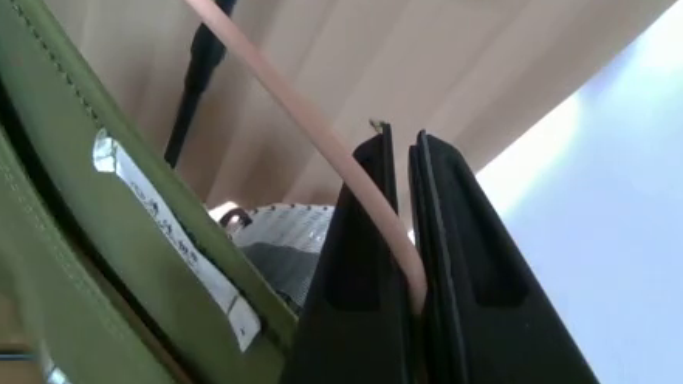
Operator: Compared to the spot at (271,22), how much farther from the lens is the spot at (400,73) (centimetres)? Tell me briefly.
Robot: I'd say 12.9 cm.
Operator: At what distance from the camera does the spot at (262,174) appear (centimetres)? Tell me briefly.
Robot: Its depth is about 115.4 cm.
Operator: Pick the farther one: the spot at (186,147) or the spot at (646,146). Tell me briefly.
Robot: The spot at (186,147) is further.
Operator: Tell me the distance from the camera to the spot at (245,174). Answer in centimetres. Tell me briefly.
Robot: The camera is 114.8 cm from the spot at (245,174).
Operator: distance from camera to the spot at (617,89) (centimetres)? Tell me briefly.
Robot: I'd estimate 86.6 cm.
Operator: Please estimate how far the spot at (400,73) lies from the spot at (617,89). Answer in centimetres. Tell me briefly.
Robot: I'd say 39.1 cm.
